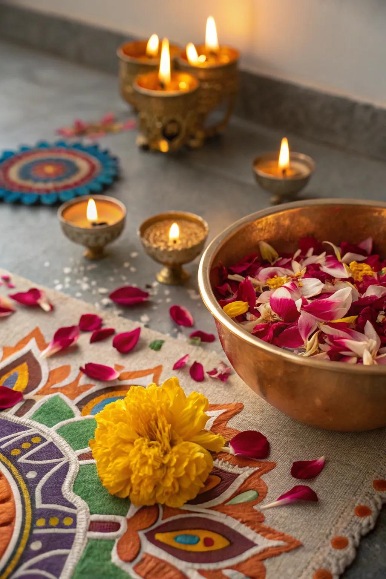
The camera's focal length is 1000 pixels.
Estimate the yellow marigold flower at column 154, row 445's real width, not how big it looks in the image. No need to be exact.
=> 7 centimeters.
Length of the brass diya lamp at column 212, row 78? No need to be exact.
=> 11 centimeters.
Measured side to side, is the brass diya lamp at column 212, row 78 larger than 2 centimeters? Yes or no?
=> Yes.
How far is it from the brass diya lamp at column 212, row 78 over to the yellow marigold flower at column 154, row 445? No need to be exact.
=> 44 centimeters.
Give me the depth of the yellow marigold flower at column 154, row 445. No need to be exact.
=> 53 centimeters.
